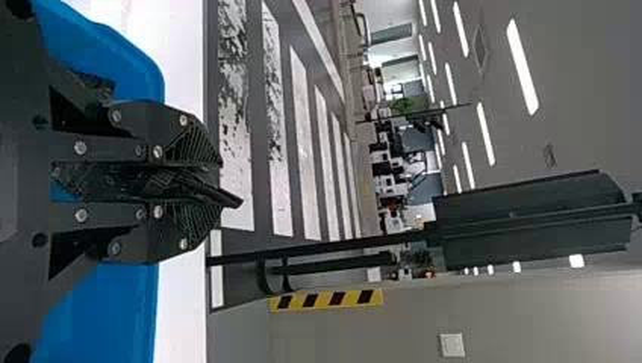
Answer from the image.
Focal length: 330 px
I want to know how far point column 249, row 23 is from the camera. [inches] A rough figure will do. About 108 inches from the camera.
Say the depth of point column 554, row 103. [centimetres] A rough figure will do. Approximately 352 centimetres.
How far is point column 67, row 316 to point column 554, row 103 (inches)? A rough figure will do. Just about 170 inches.
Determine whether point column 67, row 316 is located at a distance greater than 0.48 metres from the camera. No.
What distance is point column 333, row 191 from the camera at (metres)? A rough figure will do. Looks like 4.83 metres.
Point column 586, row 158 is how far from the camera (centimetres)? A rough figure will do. Point column 586, row 158 sits about 307 centimetres away.
